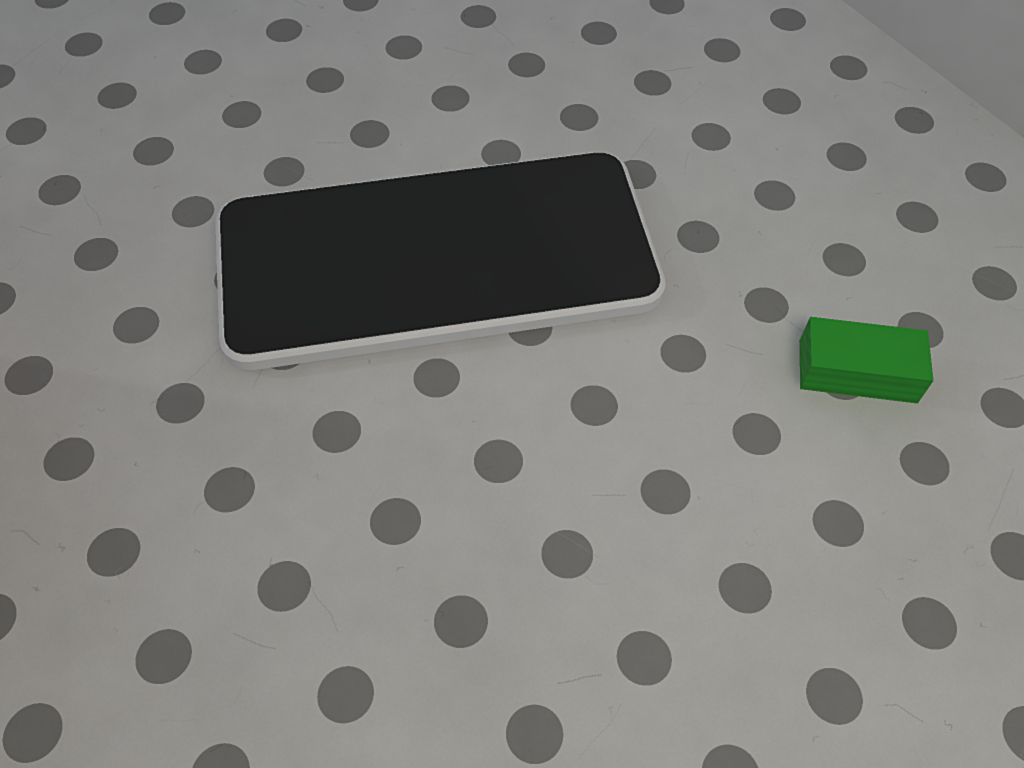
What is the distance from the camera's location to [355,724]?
271mm

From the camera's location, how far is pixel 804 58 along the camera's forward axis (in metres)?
0.423

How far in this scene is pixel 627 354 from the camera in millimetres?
339

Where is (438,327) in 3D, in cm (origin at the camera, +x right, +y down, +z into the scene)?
(-2.5, -1.9, 33.4)

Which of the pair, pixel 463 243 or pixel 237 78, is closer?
pixel 463 243

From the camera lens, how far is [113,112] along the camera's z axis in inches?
15.76

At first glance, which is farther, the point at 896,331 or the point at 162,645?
the point at 896,331

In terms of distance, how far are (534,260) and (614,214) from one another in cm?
3.7

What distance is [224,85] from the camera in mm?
410

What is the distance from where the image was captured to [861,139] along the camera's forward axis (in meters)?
0.397

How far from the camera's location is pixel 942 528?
305 millimetres

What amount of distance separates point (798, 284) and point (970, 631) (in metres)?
0.132

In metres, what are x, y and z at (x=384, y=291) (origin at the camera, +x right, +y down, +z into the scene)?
(-0.045, -0.032, 0.342)

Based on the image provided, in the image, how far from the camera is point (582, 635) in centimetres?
28.6

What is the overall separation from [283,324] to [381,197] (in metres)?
0.066

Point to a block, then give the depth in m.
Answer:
(865, 360), 0.321 m

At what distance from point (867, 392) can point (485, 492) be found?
0.435ft

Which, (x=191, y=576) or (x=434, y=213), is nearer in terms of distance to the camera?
(x=191, y=576)
